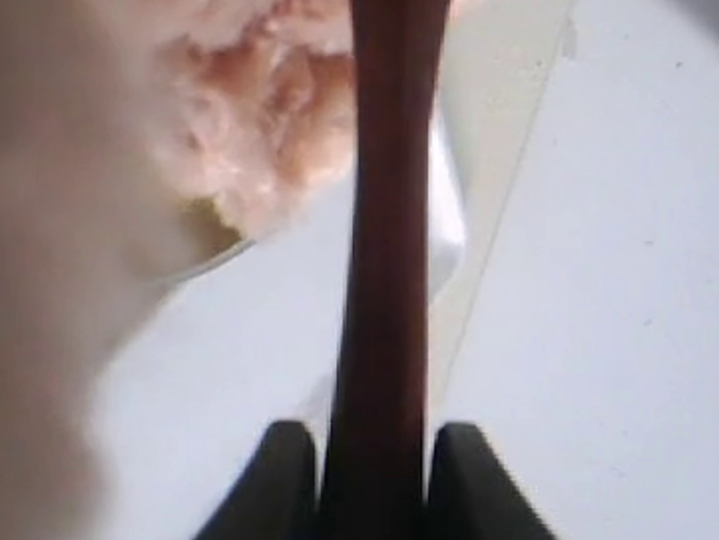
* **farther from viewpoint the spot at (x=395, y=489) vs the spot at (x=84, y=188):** The spot at (x=84, y=188).
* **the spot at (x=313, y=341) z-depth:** 0.485 m.
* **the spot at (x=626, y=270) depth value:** 0.546 m.
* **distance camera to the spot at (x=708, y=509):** 0.558 m.
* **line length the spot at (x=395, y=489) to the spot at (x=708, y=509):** 0.507 m.
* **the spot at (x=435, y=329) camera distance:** 0.603 m.
